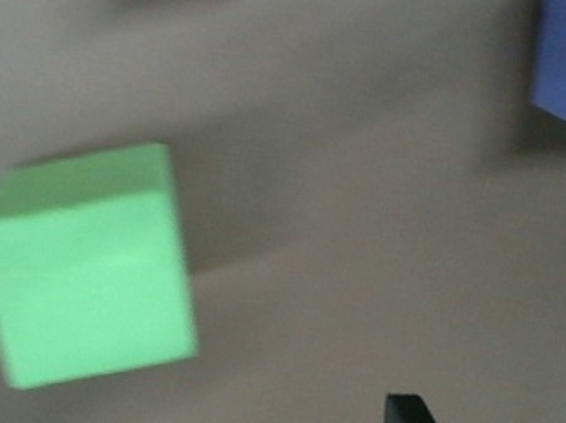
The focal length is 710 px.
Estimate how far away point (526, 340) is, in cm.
31.6
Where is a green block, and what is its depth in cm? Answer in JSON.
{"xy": [75, 245], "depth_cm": 21.8}
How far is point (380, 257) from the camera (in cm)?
29.6
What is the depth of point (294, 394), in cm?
31.4
